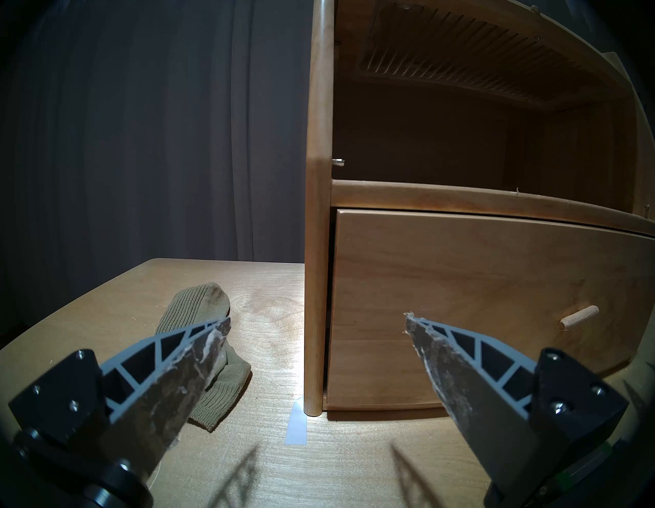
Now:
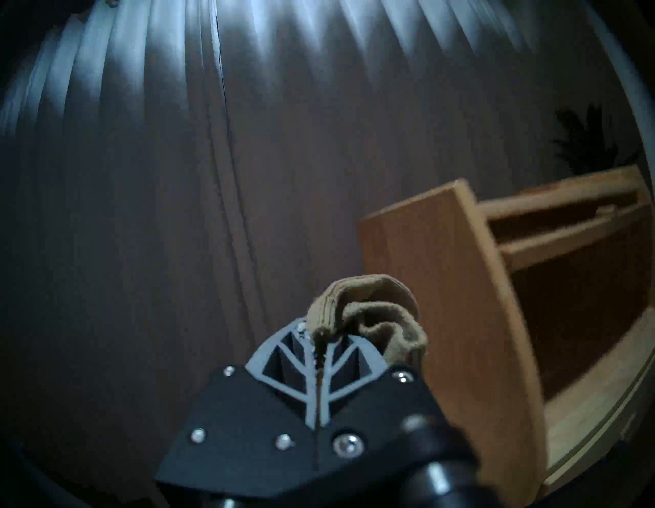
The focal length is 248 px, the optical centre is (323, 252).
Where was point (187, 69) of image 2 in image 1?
out of view
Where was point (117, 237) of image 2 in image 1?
[132, 90]
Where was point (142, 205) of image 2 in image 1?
[159, 62]
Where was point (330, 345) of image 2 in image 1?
on the gripper
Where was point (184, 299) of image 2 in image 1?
[179, 155]
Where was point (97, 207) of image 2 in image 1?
[121, 63]
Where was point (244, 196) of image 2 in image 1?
[253, 63]
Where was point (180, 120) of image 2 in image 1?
out of view
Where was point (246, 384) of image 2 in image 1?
on the gripper
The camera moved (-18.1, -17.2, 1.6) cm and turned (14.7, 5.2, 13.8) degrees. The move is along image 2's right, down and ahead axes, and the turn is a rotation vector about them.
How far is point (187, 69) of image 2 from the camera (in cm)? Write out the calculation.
In image 1: out of view, so can't triangulate
Estimated depth ~ 92.9 cm
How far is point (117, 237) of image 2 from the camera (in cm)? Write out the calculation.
In image 1: (132, 90)
Lens distortion: too large to triangulate
Estimated depth ~ 86.6 cm
